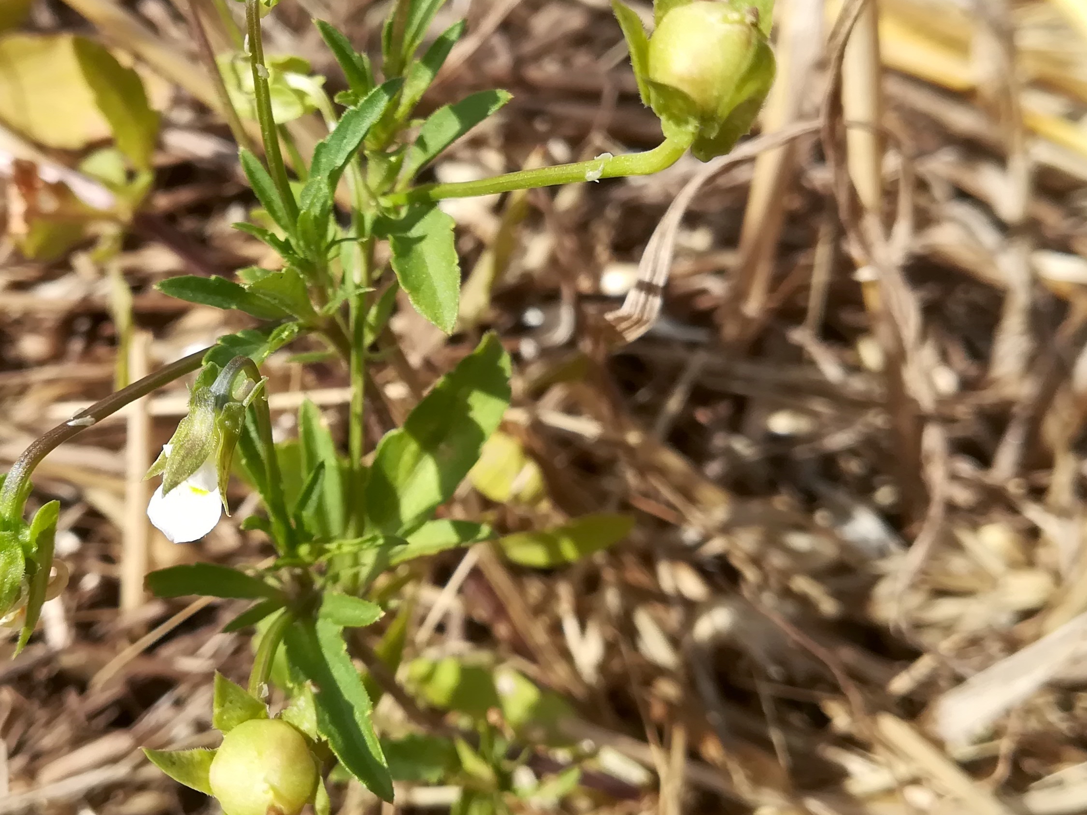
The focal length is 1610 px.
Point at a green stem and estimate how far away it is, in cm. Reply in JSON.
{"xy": [357, 353], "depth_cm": 9.1}
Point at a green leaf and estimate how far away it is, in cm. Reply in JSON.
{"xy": [438, 441], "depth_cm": 9.6}
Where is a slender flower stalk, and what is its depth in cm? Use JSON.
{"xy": [264, 84], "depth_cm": 8.1}
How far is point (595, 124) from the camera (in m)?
0.139
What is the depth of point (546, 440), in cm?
12.5
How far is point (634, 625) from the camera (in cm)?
12.7
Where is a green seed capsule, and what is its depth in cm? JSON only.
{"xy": [702, 50], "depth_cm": 7.6}
